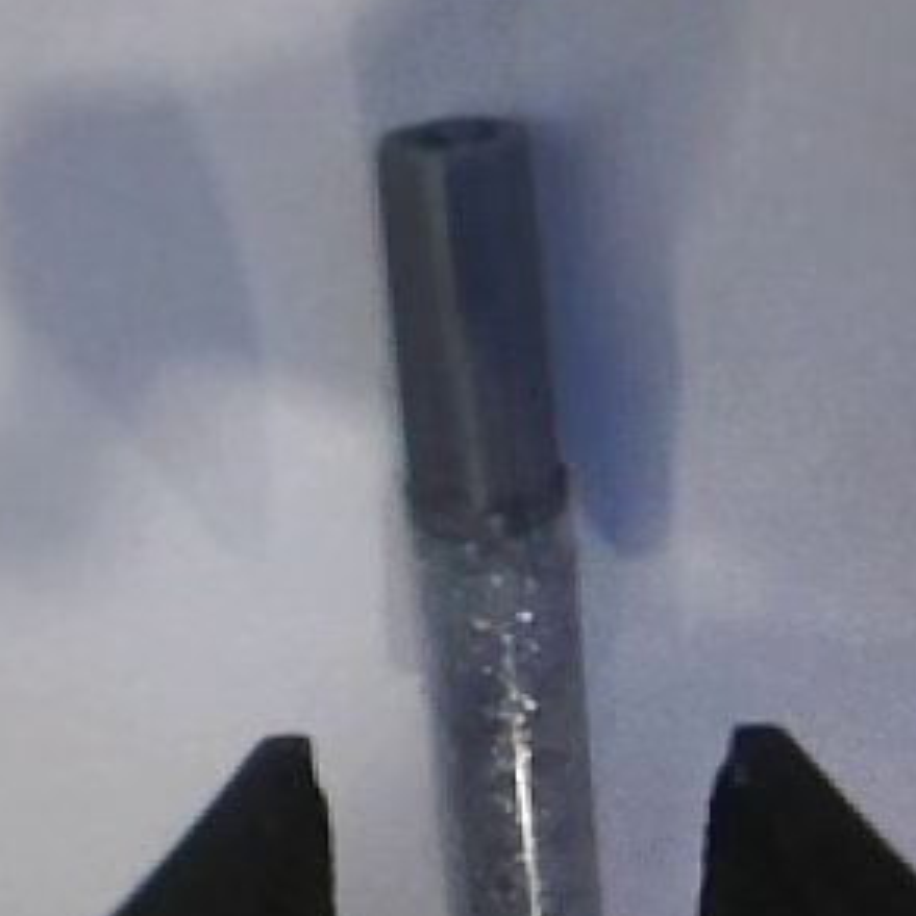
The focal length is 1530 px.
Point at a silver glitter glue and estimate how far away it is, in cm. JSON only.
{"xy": [489, 548], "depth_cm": 12.7}
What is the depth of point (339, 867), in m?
0.16
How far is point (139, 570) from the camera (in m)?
0.14
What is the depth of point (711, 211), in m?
0.12
